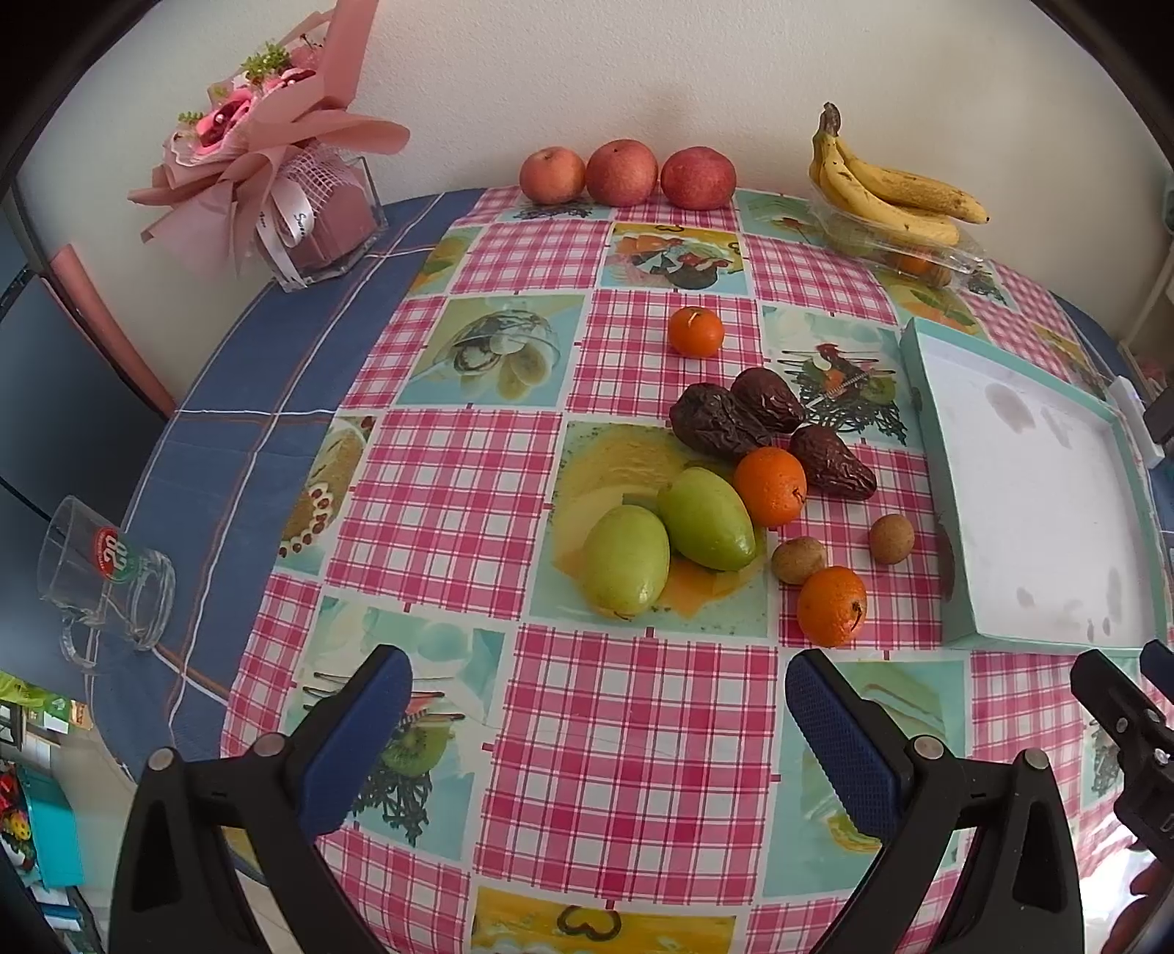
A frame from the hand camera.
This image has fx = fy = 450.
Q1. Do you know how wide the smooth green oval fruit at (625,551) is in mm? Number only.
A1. 36

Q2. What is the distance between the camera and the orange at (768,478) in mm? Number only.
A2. 190

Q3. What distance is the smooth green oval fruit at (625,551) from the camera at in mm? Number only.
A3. 180

